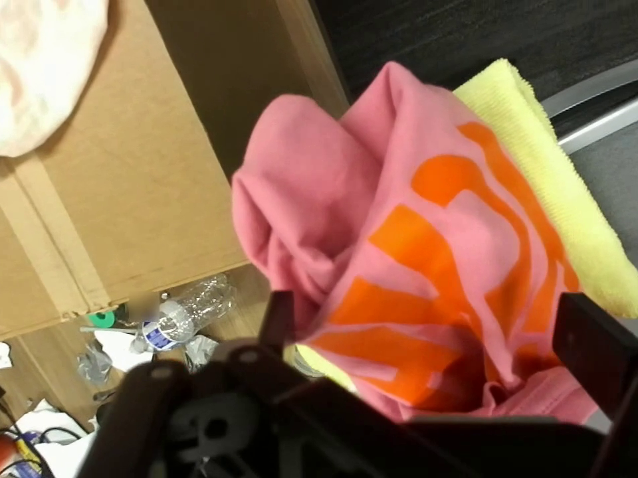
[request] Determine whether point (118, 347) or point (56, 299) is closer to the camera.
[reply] point (56, 299)
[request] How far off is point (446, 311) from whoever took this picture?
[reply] 0.169m
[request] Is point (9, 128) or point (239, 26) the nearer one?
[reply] point (9, 128)
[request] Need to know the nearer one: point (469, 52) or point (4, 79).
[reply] point (4, 79)
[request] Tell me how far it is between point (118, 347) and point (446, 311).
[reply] 0.761m
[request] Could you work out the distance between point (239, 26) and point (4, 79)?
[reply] 0.194m
